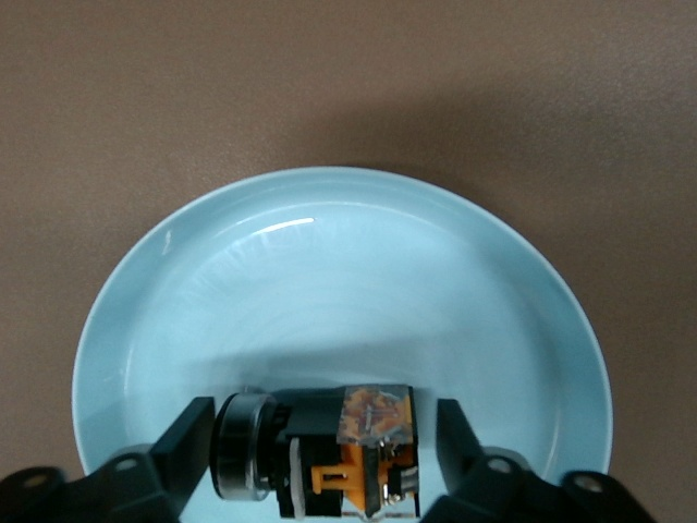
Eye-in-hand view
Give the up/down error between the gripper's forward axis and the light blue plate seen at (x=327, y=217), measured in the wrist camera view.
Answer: Up by 80mm.
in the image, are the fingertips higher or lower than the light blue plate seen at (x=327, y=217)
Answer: Lower.
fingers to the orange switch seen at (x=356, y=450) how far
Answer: Around 38mm.
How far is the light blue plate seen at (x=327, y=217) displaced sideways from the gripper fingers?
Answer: Right by 2mm.
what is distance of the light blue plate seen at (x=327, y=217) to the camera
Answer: Around 138mm.
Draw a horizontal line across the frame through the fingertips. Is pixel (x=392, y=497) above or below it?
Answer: Below.
